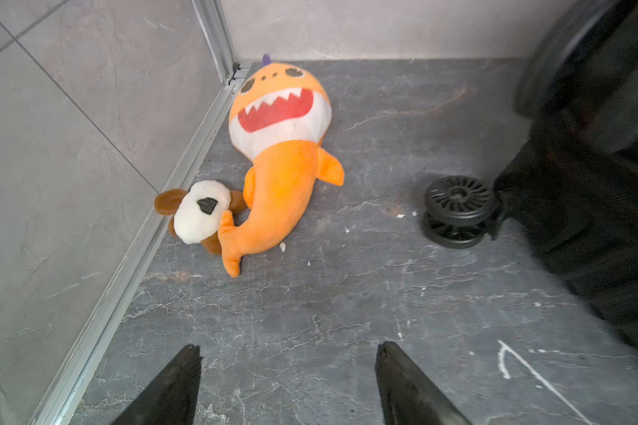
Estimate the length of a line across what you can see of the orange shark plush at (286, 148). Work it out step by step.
Actual size ≈ 18.0 cm
Endpoints: (277, 244), (294, 66)
Size in pixels = sqrt((294 - 277)^2 + (244 - 66)^2) = 179 px
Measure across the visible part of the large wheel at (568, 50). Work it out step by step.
Actual size ≈ 2.7 cm
Endpoints: (546, 35), (584, 61)
Size in pixels = sqrt((584 - 546)^2 + (61 - 35)^2) = 46 px
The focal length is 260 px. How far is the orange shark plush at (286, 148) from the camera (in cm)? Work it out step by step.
Distance = focal length * actual size / size in pixels = 260 * 18.0 / 179 = 26.1 cm
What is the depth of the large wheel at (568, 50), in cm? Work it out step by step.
Distance = focal length * actual size / size in pixels = 260 * 2.7 / 46 = 15.3 cm
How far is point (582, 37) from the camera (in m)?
0.150
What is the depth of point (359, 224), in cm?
27.4
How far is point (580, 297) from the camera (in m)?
0.208
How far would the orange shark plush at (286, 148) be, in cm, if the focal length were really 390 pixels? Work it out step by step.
Distance = focal length * actual size / size in pixels = 390 * 18.0 / 179 = 39.2 cm
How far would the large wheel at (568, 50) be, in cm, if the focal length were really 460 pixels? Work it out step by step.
Distance = focal length * actual size / size in pixels = 460 * 2.7 / 46 = 27.0 cm
